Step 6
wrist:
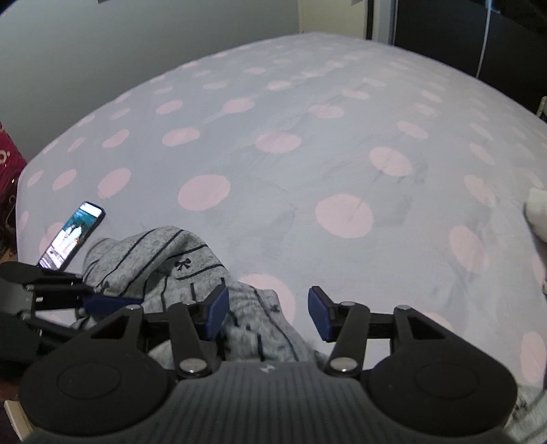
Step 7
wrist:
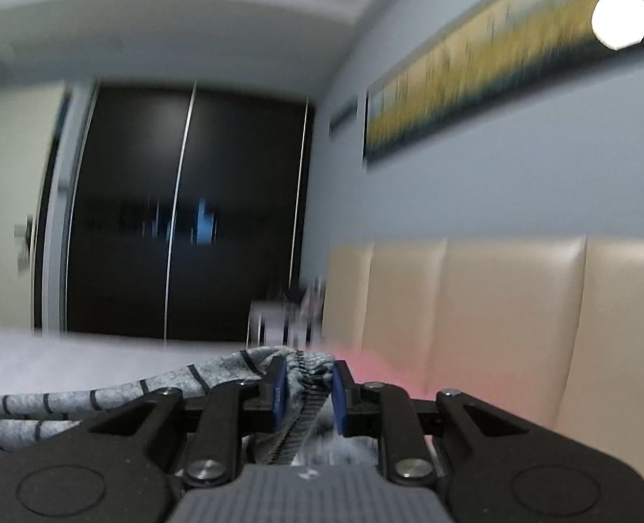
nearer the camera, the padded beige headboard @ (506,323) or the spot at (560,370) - the spot at (560,370)
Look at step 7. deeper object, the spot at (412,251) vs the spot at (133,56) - the spot at (133,56)
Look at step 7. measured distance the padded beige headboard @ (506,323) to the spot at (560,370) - 18.6 cm
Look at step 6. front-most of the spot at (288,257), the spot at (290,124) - the spot at (288,257)
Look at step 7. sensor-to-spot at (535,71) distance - 74.4 cm
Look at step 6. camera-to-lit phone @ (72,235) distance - 29.2 cm
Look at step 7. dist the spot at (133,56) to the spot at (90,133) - 65.4 cm
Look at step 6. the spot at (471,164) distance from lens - 36.0 cm
